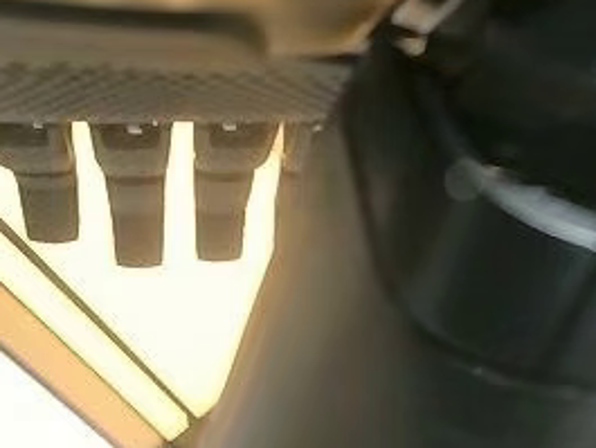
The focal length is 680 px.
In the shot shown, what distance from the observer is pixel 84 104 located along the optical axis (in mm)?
79

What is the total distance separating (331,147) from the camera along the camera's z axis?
2.33 inches

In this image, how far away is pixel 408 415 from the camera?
0.177ft

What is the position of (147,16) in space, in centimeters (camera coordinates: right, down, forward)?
(-1.3, -1.7, 5.8)

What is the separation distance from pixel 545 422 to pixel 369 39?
0.03 m

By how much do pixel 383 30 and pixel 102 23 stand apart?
0.076ft

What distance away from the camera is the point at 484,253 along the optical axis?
50 mm

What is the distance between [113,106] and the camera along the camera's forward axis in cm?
8.0

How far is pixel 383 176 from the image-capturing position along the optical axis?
0.177ft

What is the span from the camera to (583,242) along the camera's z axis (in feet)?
0.16

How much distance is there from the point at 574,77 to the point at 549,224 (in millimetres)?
13

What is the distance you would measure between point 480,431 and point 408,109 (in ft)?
0.08

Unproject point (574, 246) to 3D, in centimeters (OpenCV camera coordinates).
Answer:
(1.9, 0.2, 4.9)

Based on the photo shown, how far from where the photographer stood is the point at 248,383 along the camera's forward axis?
2.59 inches

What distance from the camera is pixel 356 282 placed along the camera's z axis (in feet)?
0.18

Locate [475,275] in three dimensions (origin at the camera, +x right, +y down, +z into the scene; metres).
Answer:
(0.012, 0.004, 0.050)
